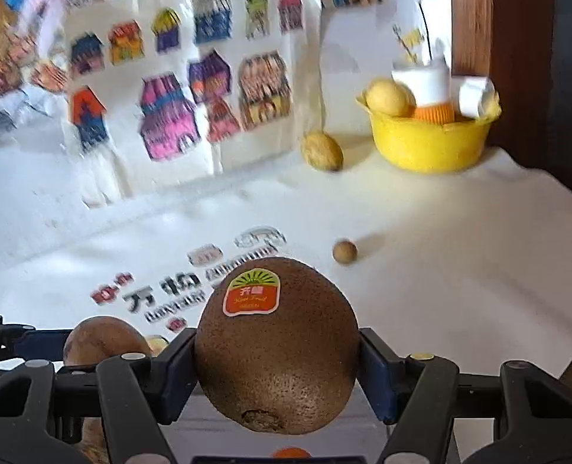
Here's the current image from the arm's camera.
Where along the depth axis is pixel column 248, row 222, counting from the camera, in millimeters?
About 571 millimeters.
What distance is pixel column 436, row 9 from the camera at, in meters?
About 0.636 meters.
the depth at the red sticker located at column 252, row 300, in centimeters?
About 12.1 centimeters.
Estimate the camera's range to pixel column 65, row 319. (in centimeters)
About 43.7 centimeters.
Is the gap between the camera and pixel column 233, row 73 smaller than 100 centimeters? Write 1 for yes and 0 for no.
1
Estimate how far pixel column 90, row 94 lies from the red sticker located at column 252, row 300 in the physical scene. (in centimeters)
About 46.7 centimeters.
